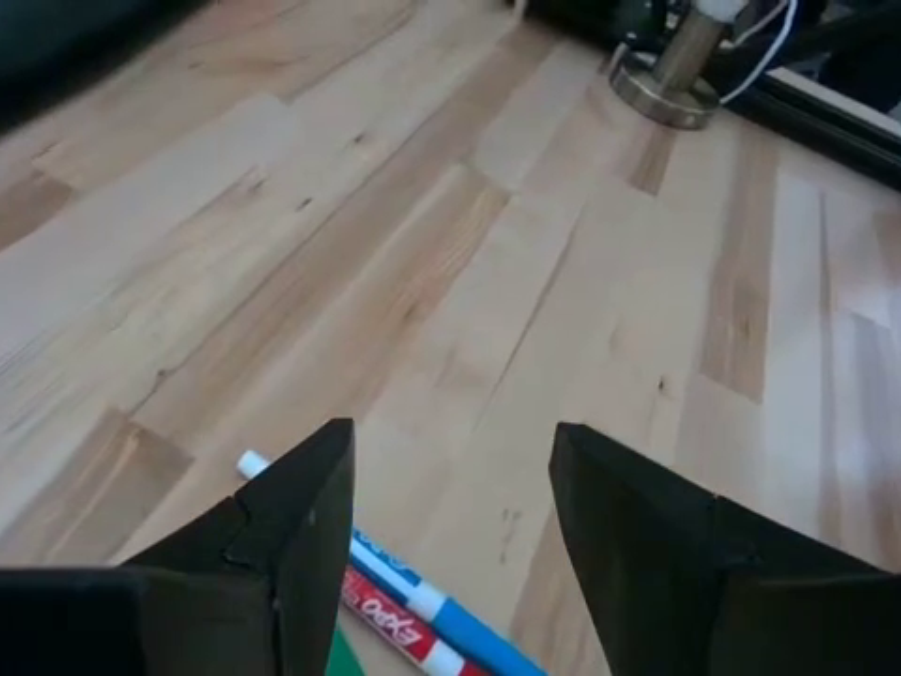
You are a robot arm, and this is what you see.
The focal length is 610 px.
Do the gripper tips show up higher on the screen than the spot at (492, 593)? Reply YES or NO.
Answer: YES.
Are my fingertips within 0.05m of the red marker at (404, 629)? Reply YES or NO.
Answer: NO
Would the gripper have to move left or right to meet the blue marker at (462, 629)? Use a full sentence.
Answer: The side of the gripper that the blue marker at (462, 629) is on is the right.
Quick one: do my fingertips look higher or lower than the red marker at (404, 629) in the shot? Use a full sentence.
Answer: The fingertips are higher in the shot.
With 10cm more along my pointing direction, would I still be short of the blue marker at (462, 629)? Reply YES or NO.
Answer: NO
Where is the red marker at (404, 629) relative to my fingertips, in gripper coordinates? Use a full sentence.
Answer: In the end effector's own frame, reaching the red marker at (404, 629) takes a move of 0.010m left, 0.106m down and 0.063m forward.
